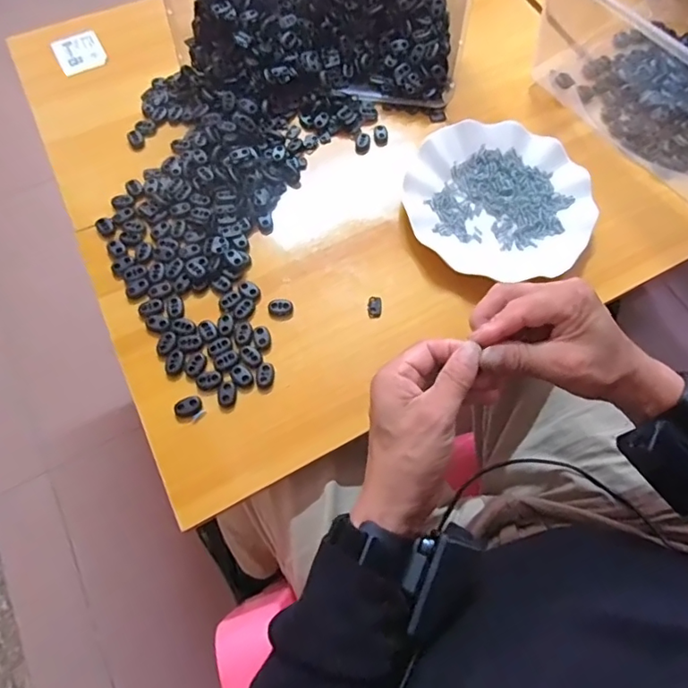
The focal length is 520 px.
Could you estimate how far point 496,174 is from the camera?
508mm

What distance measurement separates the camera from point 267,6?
1.747 ft

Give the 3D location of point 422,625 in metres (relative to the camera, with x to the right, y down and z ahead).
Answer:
(0.052, 0.179, 0.344)

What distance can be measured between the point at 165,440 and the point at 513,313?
11.19 inches

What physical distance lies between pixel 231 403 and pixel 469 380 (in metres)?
0.203

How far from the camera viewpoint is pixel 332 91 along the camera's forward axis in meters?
0.547

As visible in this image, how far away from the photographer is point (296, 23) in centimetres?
53.9

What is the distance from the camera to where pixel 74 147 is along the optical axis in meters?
0.539

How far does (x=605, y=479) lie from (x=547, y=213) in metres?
0.254

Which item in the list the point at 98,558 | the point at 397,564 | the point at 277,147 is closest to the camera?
the point at 397,564

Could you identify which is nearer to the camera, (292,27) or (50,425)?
(292,27)

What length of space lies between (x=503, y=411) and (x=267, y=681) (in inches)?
13.14

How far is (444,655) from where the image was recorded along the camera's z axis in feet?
1.086

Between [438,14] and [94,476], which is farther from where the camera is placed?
[94,476]

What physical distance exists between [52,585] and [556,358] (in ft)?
2.824

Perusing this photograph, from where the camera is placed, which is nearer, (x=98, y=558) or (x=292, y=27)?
(x=292, y=27)

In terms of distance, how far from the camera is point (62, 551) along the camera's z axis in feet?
2.844

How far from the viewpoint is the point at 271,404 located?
44.5 centimetres

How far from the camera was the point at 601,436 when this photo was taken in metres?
0.466

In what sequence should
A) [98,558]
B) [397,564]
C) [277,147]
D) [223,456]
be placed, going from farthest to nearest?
1. [98,558]
2. [277,147]
3. [223,456]
4. [397,564]

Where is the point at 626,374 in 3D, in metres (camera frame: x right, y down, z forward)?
(0.190, 0.019, 0.337)

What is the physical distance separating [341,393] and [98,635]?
0.645m

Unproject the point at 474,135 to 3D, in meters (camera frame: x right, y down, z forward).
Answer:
(0.137, -0.219, 0.517)
